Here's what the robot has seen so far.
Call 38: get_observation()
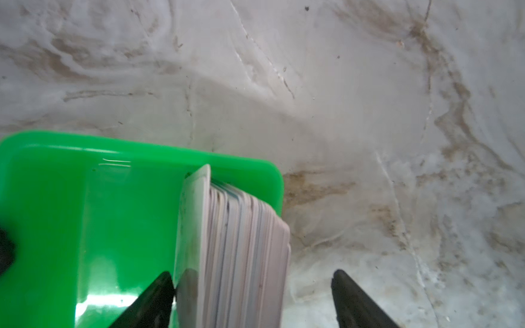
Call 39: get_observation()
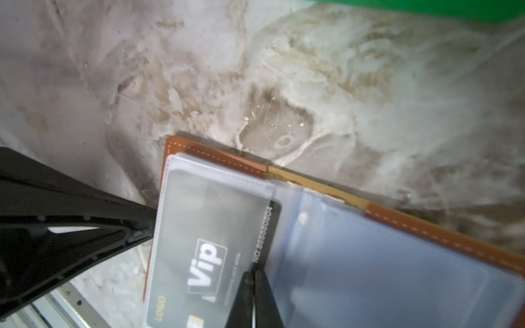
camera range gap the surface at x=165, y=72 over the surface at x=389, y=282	3 centimetres
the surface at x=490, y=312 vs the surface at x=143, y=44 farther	the surface at x=143, y=44
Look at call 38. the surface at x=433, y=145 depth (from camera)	14 centimetres
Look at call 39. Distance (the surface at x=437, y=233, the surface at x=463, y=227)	1 centimetre
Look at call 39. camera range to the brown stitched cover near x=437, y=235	8 centimetres
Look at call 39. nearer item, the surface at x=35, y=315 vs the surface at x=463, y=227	the surface at x=463, y=227
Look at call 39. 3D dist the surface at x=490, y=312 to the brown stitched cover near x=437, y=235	3 centimetres
